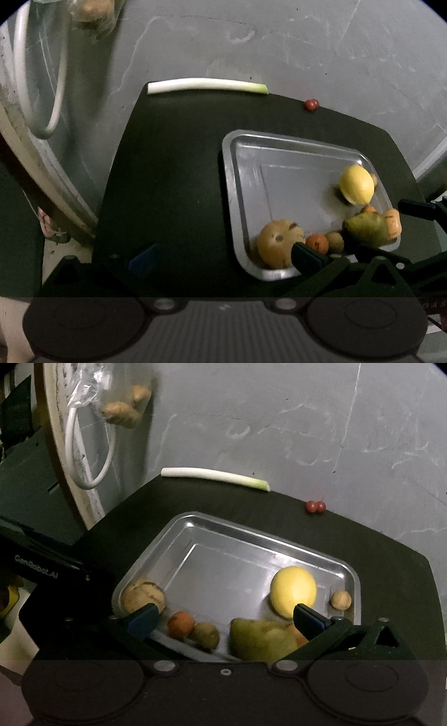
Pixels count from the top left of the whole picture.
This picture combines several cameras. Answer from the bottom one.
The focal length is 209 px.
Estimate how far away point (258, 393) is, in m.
0.281
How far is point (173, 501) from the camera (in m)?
0.372
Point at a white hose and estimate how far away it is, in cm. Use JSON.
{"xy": [84, 455], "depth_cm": 42.9}
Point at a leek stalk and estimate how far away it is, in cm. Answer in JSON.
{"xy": [215, 476], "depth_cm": 41.6}
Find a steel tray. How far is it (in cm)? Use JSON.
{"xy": [243, 542], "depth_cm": 30.9}
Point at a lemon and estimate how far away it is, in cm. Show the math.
Position in the image: (293, 588)
Endpoints: (270, 604), (314, 577)
Size in the image = sqrt((314 - 270)^2 + (604 - 577)^2) = 52 px
Actual size ≈ 5.6 cm
Distance from the camera = focal length * actual size / size in the image = 209 * 5.6 / 52 = 22.5 cm
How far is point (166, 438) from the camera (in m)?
0.417
